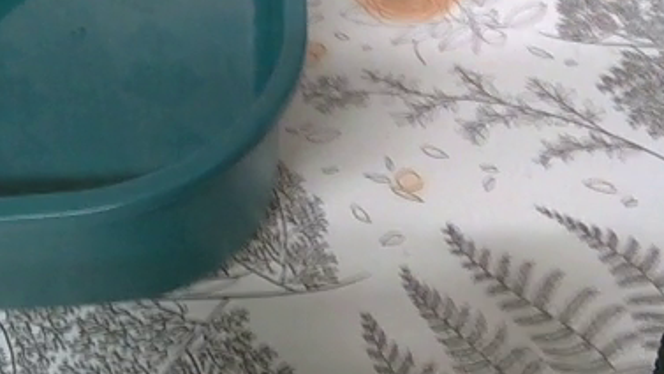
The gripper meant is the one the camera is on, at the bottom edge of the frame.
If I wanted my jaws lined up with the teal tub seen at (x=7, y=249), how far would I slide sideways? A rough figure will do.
Best guess: 6 centimeters to the left.

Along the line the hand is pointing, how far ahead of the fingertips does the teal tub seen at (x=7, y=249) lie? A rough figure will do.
The teal tub seen at (x=7, y=249) is 5 centimeters ahead.

